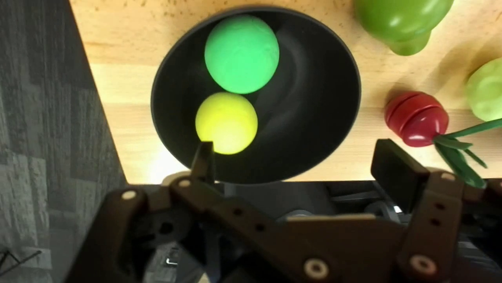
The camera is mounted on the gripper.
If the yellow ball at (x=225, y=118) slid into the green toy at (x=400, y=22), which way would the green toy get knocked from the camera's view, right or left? right
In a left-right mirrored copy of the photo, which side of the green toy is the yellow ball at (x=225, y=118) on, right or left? right
